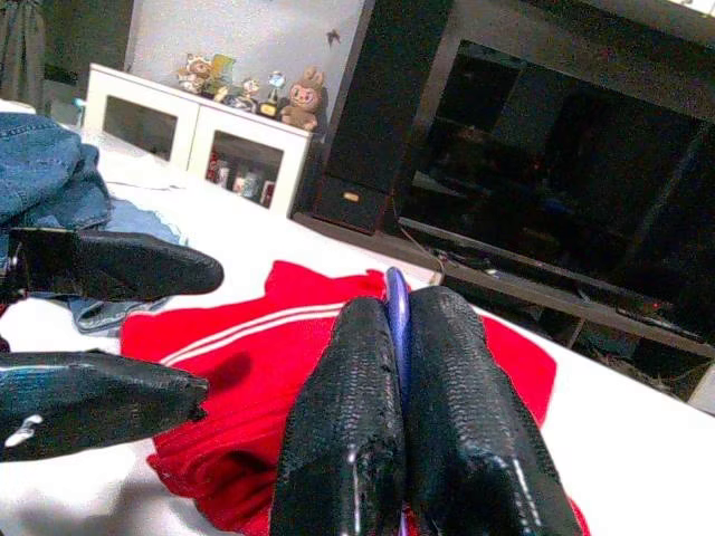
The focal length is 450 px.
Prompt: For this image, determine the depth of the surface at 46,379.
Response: About 10.6 cm.

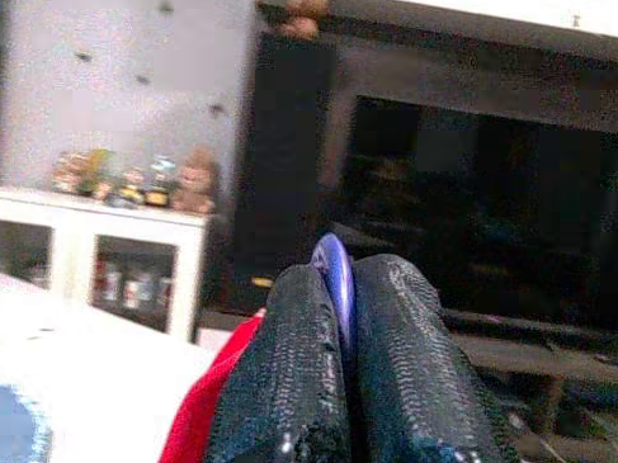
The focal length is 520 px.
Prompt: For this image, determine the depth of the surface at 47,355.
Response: About 80.4 cm.

